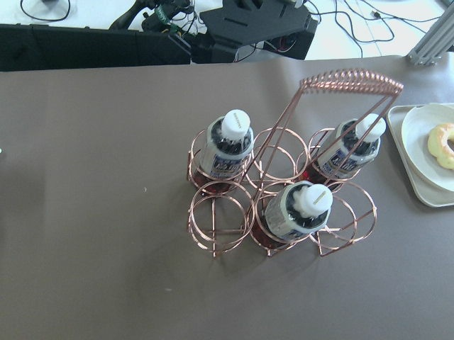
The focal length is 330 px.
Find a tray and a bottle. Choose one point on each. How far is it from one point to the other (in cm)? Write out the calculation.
Tray: pixel (434, 196), depth ≈ 62.4 cm
Bottle: pixel (229, 144), depth ≈ 39.8 cm
Difference in the image plane ≈ 39.8 cm
Depth difference = 62.4 - 39.8 = 22.6 cm
Total distance = √(difference in the image plane² + depth difference²) = √(39.8² + 22.6²) = 45.8 cm
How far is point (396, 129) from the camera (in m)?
0.666
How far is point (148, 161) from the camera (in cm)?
56.7
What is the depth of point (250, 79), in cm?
67.2
